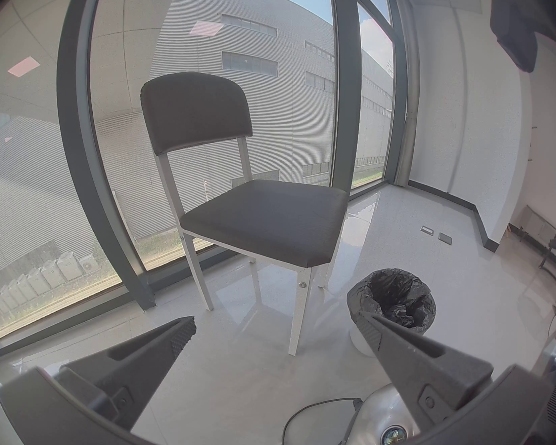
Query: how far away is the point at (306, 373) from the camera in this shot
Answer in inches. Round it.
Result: 17 in.
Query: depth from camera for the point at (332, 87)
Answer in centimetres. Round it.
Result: 107 cm.
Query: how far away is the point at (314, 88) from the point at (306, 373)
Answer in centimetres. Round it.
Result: 147 cm.
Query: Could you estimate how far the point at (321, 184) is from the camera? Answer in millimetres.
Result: 1378 mm.
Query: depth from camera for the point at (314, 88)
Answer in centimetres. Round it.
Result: 97 cm.
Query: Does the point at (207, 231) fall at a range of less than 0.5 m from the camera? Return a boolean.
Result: True
